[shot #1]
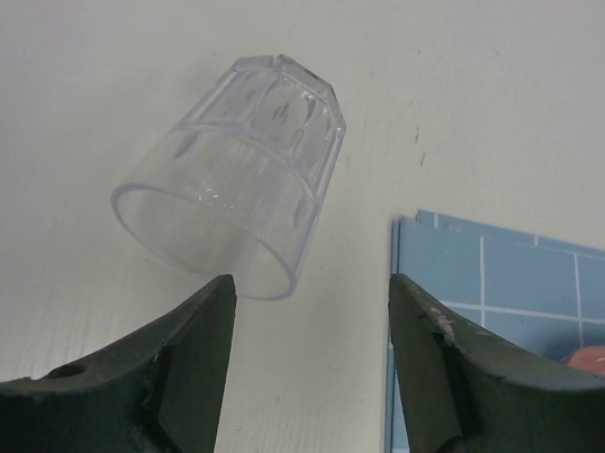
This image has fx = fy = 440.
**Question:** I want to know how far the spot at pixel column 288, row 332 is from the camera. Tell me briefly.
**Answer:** Approximately 228 mm.

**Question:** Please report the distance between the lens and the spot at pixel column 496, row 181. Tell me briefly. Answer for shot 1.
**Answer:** About 297 mm.

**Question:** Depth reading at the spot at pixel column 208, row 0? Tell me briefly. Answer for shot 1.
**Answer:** About 258 mm from the camera.

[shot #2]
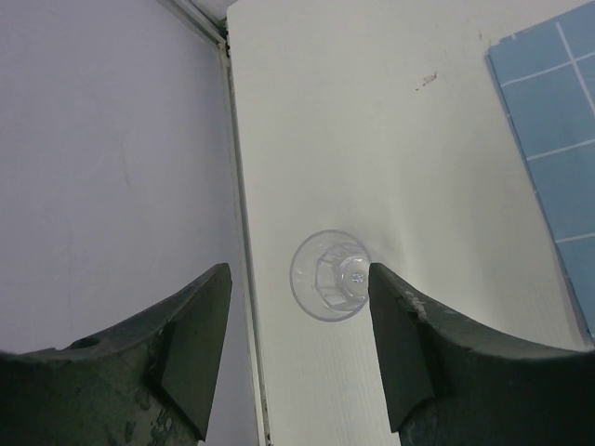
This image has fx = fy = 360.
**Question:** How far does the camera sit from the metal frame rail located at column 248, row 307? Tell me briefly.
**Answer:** About 518 mm.

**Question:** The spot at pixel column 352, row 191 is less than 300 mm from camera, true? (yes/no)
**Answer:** no

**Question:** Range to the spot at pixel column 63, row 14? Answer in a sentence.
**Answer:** It's 393 mm away.

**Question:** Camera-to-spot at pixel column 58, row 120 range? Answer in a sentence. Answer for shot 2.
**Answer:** It's 361 mm away.

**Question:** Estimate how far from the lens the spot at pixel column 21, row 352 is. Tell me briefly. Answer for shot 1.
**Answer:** Depth: 190 mm.

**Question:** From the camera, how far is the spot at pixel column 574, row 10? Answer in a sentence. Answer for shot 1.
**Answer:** It's 370 mm away.

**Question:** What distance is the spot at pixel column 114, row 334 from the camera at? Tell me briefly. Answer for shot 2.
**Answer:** Looks like 79 mm.

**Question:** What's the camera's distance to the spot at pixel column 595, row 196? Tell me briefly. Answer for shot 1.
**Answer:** 327 mm, roughly.

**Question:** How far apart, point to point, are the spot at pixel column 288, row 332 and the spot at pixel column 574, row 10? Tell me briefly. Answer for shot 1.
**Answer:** 372 mm or so.

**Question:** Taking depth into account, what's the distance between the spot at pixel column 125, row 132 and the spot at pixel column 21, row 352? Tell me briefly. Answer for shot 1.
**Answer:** Best guess: 112 mm.

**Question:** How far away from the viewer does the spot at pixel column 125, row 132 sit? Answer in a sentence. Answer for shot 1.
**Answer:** It's 225 mm away.

